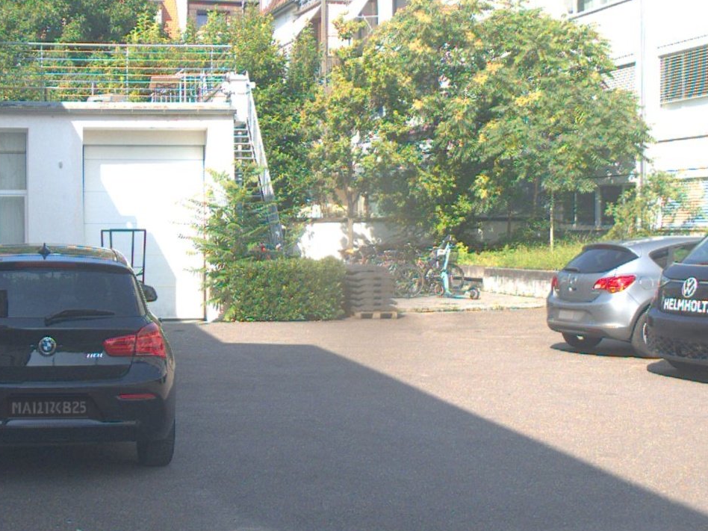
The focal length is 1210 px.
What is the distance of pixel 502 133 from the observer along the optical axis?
96.8 ft

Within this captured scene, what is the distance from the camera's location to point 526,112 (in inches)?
1181

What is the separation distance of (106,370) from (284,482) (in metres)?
1.33

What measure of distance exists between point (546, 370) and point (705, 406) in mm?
2810

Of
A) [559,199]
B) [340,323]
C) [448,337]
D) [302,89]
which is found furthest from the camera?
[302,89]

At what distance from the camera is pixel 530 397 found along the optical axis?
38.5 feet

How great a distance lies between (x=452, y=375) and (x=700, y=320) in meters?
2.64

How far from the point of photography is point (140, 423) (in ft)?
24.3

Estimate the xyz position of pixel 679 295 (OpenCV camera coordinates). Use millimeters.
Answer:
(3480, 298, 13435)

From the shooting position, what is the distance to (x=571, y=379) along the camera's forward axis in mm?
13275

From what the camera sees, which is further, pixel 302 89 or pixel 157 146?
pixel 302 89

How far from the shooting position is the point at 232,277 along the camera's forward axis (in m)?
22.2

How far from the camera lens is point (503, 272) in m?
28.7

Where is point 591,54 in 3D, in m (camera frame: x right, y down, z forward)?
(6.05, -5.18, 31.61)

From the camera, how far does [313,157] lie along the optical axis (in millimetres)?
30270

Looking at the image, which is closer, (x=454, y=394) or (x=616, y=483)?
(x=616, y=483)

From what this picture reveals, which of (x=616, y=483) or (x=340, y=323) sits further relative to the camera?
(x=340, y=323)

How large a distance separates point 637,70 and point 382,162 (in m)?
7.70

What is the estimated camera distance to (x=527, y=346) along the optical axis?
56.3 ft

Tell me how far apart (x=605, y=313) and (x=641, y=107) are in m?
15.5

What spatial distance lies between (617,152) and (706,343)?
16.2 meters

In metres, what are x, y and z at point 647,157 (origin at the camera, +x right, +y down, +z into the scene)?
(7.66, -2.72, 32.65)

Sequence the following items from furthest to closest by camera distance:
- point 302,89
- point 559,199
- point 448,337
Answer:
point 302,89
point 559,199
point 448,337
